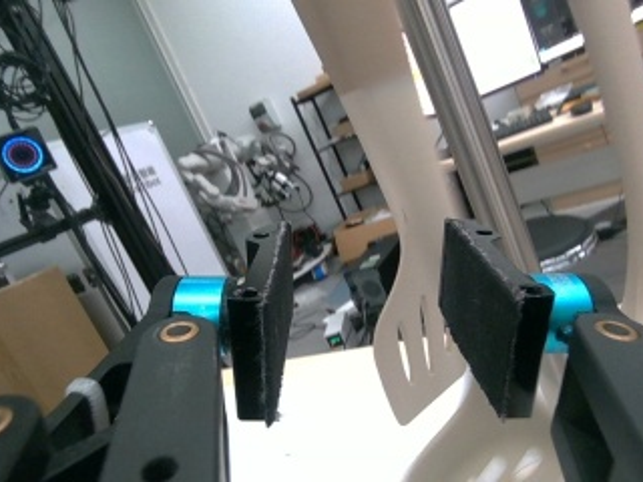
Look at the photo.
- Say the depth of pixel x=577, y=115. Tell me briefly.
- It's roughly 1.35m from the lens.
- What is the distance between the camera and pixel x=553, y=85? Tell me briefly.
- 2.09m.
- Work out how far pixel x=161, y=55 is from the camera's viewpoint. Tell me briefly.
- About 3.60m from the camera.
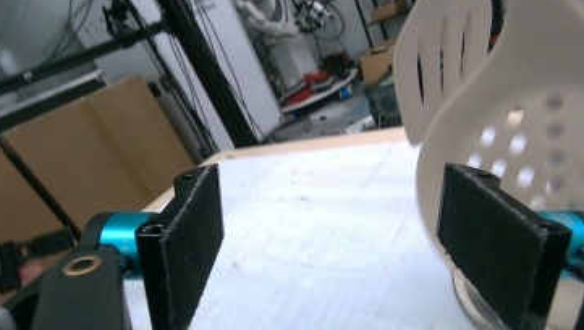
- Say the depth of pixel x=183, y=143. Tell me briefly.
- It's roughly 2.33m from the lens.
- What is the distance between the camera and pixel x=133, y=60? Tell me briefly.
- 2.27m.
- Work out how far pixel x=193, y=204 is from the camera's viewpoint. Tell me briefly.
- About 0.08m from the camera.
